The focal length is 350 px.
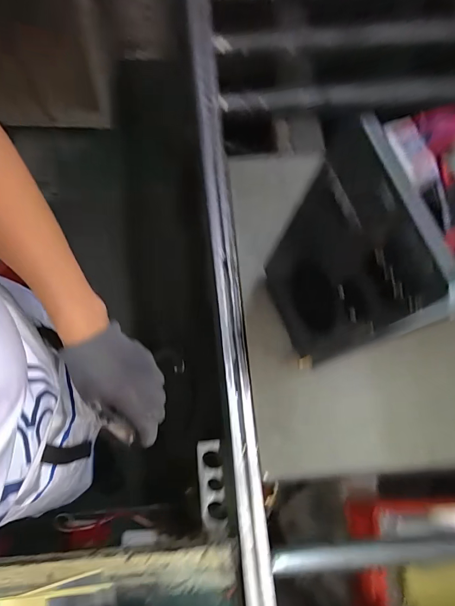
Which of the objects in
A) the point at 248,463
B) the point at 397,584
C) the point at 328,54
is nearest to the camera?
the point at 248,463

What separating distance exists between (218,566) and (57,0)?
1525mm

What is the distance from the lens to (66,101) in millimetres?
1477

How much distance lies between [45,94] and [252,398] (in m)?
1.436

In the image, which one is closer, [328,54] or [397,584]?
[397,584]

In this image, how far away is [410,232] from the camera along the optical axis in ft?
1.187

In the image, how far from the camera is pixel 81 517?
0.767 m

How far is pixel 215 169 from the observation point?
2.555ft

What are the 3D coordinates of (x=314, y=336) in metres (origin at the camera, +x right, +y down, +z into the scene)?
(0.120, 0.066, 0.550)

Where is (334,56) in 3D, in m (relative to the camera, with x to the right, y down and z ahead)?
(0.212, -0.510, 1.005)

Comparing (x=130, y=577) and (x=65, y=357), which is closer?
(x=65, y=357)

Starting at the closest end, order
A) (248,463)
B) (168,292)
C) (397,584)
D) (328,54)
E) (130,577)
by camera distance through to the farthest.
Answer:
(130,577) → (248,463) → (397,584) → (328,54) → (168,292)

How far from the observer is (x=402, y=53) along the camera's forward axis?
1.014 metres

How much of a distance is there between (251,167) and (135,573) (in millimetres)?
748

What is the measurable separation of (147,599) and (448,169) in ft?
2.101

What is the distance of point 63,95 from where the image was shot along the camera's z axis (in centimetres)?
146.7

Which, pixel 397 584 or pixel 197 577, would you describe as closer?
pixel 197 577

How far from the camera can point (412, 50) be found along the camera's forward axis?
3.335 feet

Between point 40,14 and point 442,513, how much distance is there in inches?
67.73

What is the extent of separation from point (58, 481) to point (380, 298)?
51.4 cm

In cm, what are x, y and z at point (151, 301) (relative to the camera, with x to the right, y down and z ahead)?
(-36.6, 2.9, 161.2)

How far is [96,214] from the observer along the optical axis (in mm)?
1628

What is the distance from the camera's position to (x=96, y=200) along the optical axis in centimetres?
162.8
